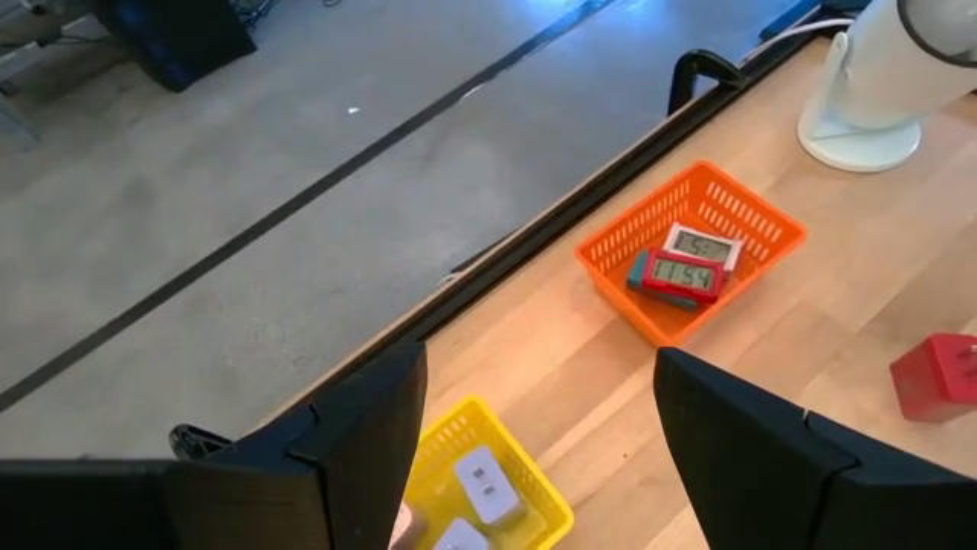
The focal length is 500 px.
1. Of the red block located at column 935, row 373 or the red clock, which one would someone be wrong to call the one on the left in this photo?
the red block
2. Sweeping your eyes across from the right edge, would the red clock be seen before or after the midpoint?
before
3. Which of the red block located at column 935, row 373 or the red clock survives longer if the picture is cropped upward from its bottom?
the red clock
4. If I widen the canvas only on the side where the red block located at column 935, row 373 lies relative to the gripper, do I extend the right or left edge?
right
